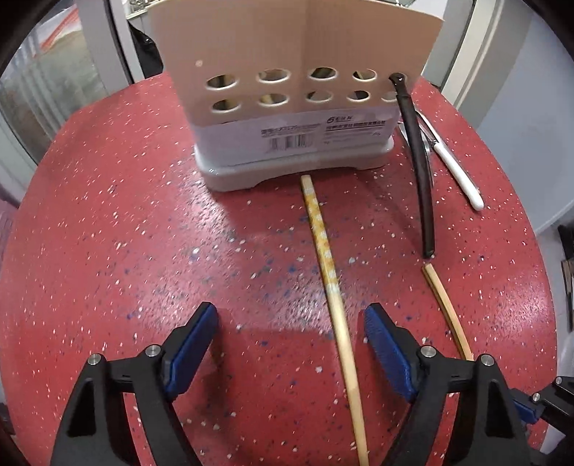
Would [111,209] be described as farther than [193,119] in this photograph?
Yes

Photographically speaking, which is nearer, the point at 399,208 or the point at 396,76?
the point at 396,76

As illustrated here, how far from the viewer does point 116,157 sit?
0.186 metres

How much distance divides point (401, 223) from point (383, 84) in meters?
0.097

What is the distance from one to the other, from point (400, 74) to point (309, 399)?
196 mm

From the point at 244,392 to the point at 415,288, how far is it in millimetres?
121

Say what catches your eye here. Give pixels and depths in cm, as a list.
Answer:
- beige utensil holder (288, 104): 11.2 cm
- dark stick-like utensil (421, 171): 12.1 cm
- plain bamboo chopstick (445, 306): 11.7 cm
- red speckled table (123, 233): 14.3 cm
- white-handled spoon (459, 171): 16.6 cm
- patterned pale chopstick (324, 251): 13.1 cm

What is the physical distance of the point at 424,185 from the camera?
0.406 feet

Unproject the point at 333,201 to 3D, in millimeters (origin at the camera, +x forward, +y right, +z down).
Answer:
(155, 33, -23)

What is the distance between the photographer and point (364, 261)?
0.134m

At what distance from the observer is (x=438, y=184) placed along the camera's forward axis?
168mm

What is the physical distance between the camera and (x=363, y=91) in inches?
4.48

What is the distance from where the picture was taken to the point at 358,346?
0.362 ft

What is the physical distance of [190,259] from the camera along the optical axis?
0.440 feet

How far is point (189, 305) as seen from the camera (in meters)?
0.120

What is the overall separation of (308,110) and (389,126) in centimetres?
6.7

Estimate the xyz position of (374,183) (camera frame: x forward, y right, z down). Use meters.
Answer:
(0.164, 0.069, -0.040)

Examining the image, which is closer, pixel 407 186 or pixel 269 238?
pixel 269 238
